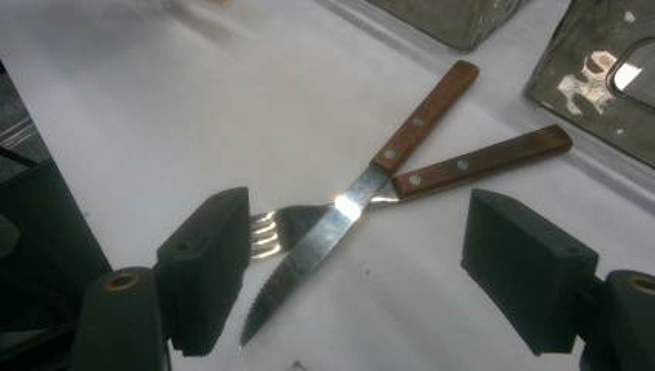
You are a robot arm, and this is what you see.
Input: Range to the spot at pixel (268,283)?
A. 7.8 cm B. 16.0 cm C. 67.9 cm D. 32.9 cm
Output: B.
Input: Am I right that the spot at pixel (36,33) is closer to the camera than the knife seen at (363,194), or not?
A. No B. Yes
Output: A.
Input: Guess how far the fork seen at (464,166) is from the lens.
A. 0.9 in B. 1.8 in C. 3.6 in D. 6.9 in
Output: D.
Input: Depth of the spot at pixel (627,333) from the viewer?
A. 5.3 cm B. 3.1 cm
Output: A.
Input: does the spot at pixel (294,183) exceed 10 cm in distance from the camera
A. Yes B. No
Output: A.
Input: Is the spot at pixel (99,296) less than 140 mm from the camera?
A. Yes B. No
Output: A.
